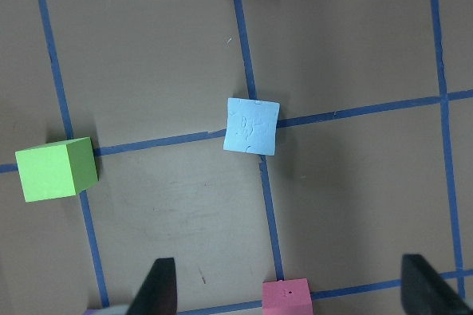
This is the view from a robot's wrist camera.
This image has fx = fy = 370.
Input: How far above or below the gripper's pointing line does the pink cube located at (285, 299) sit in the in-hand camera? Roughly is fine.
Output: Moving 19 centimeters down aligns it.
Input: How far away along the pointing direction is the pink cube located at (285, 299) from the gripper fingertips? Roughly is fine.
Output: Close to 28 centimeters.
